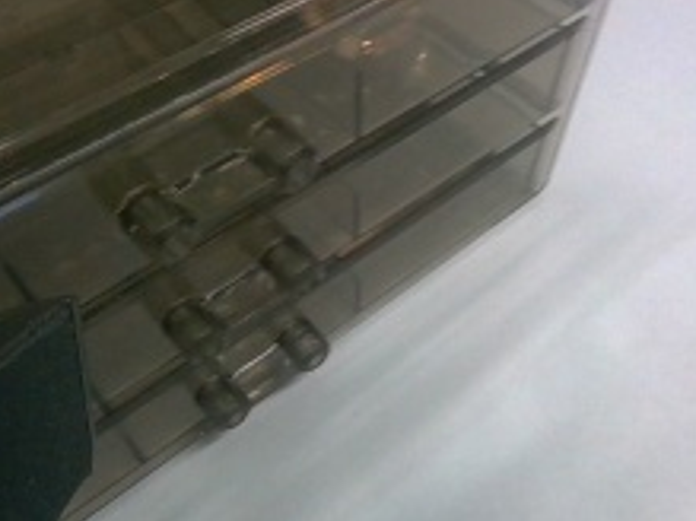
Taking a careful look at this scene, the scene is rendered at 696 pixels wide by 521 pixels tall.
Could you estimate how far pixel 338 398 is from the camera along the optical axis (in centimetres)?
19.2

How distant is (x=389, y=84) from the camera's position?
0.470 ft

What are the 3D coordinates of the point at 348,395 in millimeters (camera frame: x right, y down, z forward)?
(0, 38, 192)

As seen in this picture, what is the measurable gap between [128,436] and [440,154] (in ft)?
0.33

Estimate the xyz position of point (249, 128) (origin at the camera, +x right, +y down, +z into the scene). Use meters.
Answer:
(-0.017, -0.023, 0.125)

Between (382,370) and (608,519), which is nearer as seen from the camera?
(608,519)

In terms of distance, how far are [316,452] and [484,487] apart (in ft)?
0.15

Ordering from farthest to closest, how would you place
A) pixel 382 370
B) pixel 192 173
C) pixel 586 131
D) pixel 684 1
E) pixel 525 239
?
pixel 684 1 → pixel 586 131 → pixel 525 239 → pixel 382 370 → pixel 192 173

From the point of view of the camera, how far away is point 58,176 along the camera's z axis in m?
0.10

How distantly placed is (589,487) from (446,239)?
0.08 meters

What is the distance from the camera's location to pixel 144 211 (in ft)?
0.38

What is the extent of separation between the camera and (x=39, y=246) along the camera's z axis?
0.11 meters

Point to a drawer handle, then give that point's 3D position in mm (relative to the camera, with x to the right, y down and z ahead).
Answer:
[204, 185], at (-25, -13, 124)

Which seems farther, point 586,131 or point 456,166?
point 586,131

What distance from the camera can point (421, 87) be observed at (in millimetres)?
151

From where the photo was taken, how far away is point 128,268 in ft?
0.41

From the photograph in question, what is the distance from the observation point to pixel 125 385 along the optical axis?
5.80 inches

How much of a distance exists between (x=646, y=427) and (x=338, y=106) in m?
0.12
